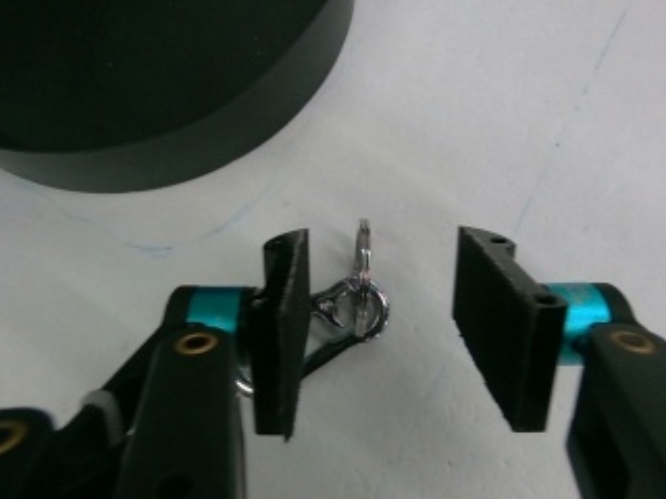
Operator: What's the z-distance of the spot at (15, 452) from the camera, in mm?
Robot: 52mm
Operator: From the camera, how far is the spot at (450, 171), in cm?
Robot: 14.0cm
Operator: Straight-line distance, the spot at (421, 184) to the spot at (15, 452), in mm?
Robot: 117mm
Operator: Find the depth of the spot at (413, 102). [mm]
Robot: 146mm
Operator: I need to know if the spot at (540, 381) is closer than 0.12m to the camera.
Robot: yes
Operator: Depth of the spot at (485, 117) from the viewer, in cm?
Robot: 14.5cm
